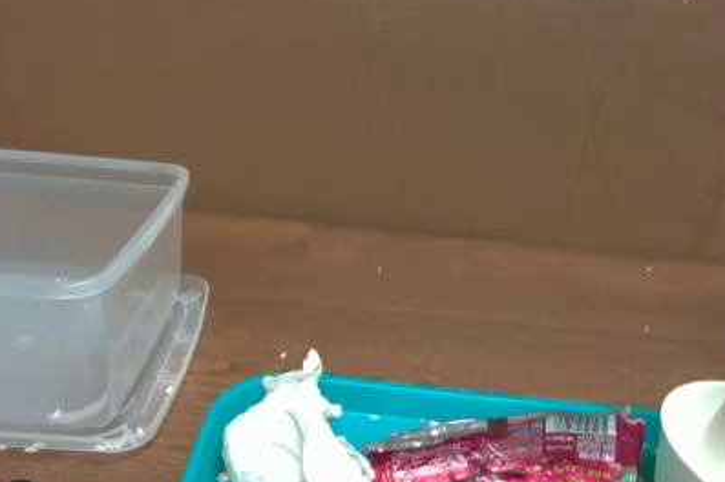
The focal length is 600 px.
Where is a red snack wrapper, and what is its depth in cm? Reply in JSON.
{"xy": [512, 446], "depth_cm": 31.0}
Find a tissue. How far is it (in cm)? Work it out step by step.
Pixel: (298, 468)
Opposite edges: (230, 477), (331, 430)
Size in the image = √((331 − 230)² + (477 − 430)²) = 111 px
True size ≈ 5.4 cm
Distance from the camera = focal length × true size ÷ size in the image = 600 × 5.4 ÷ 111 = 29.2 cm
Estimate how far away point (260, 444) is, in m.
0.288
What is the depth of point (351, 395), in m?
0.364
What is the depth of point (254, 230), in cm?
58.4
